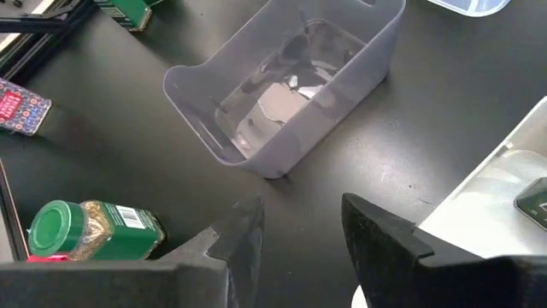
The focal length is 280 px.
In standard image coordinates, is the x value of the green lid less than half the image width?
[a] no
[b] yes

[b] yes

Would nudging the camera rightward bring the green lid closer to the middle of the view?
[a] no
[b] yes

[a] no

